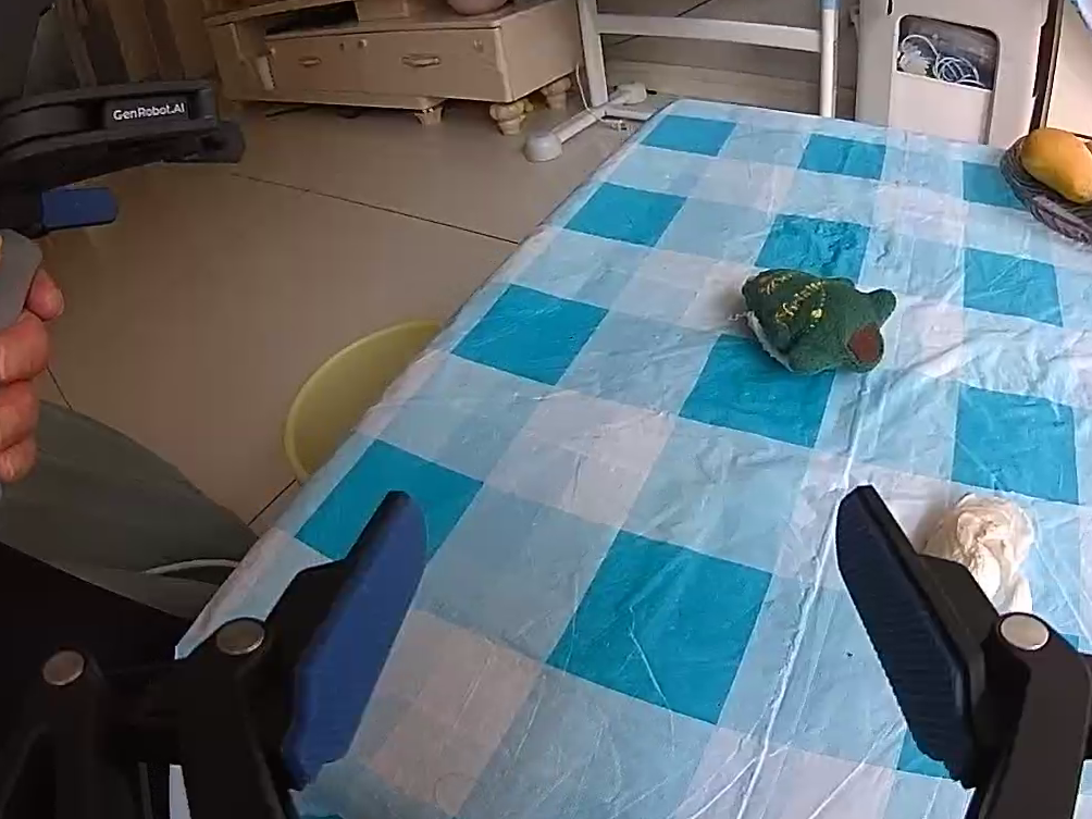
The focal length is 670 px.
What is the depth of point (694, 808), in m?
0.145
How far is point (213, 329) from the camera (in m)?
1.091
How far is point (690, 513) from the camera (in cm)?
22.5
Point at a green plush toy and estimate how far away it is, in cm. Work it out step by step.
Position in the image: (815, 324)
Edges: (748, 312), (881, 337)
Size in pixels = sqrt((881 - 748)^2 + (337 - 312)^2) = 135 px
True size: about 5.7 cm
Depth = focal length * true size / size in pixels = 670 * 5.7 / 135 = 28.3 cm
